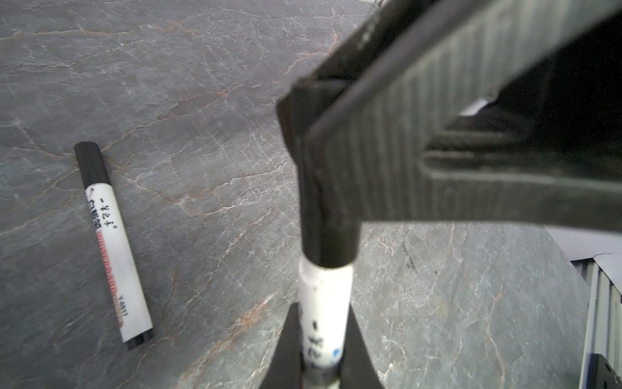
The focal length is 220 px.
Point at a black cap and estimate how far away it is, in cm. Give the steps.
Location: (89, 157)
Endpoints: (85, 141), (96, 183)
Span in pixels = √((96 − 85)² + (183 − 141)²) = 43 px
Real span ≈ 3.2 cm
Depth = focal length × real span / span in pixels = 220 × 3.2 / 43 = 16.4 cm
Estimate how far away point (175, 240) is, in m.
0.166
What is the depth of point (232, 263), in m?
0.175
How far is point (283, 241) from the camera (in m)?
0.199
